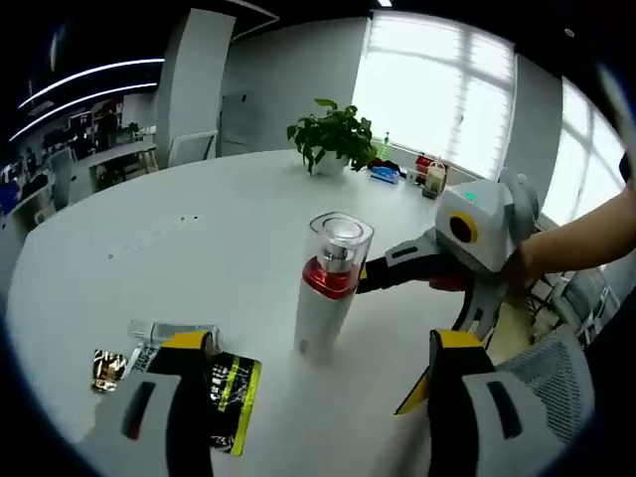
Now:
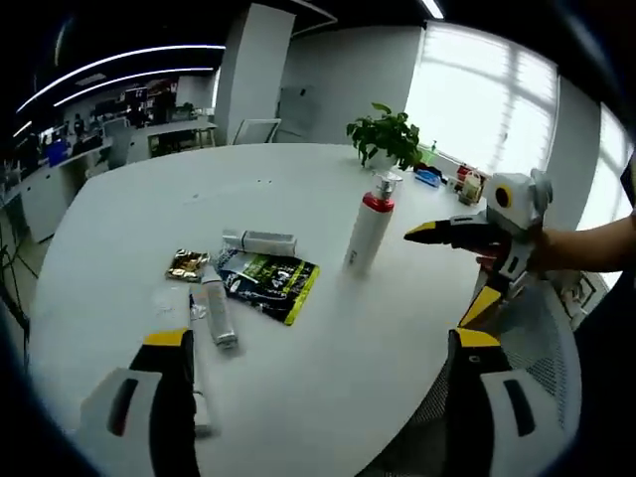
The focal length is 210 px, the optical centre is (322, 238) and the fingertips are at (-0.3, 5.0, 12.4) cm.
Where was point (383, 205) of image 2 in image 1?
[336, 285]
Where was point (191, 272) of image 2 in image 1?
[111, 382]
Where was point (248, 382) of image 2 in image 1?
out of view
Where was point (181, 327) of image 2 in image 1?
out of view
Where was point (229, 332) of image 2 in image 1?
out of view
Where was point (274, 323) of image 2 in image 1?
[221, 452]
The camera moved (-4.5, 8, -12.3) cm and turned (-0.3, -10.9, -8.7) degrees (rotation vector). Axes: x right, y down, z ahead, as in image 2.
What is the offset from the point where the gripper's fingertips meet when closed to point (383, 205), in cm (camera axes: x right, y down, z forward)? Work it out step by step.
In image 1: (336, 285)
Lens distortion: small
Corrected for the turn = (336, 285) rotated by (0.3, 10.9, 8.7) degrees = (369, 290)
Parallax in y = 290 - 205 = 85 px
Pixels from centre = 290 - 238 = 52 px
Depth = (focal length * move down - pixels from centre * move ahead) / parallax = (210 * 8 - 52 * (-12.3)) / 85 = (1680 - (-639.6)) / 85 = 2319.6 / 85 = 27.3 cm
Right of the camera ~ 8.2 cm
Down from the camera ~ -4.5 cm
Offset = (right, down, depth) - fingertips = (8.2, -4.5, 27.3) - (-0.3, 5.0, 12.4) = (8.5, -9.5, 14.9) cm
Between the fingers? no
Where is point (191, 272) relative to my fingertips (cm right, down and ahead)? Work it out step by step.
In image 1: (111, 382)
Lens distortion: too large to triangulate
Estimated depth ~ 26.5 cm
Right of the camera ~ -19.4 cm
Down from the camera ~ 5.1 cm
Offset = (right, down, depth) - fingertips = (-19.4, 5.1, 26.5) - (-0.3, 5.0, 12.4) = (-19.1, 0.1, 14.1) cm
Between the fingers? no
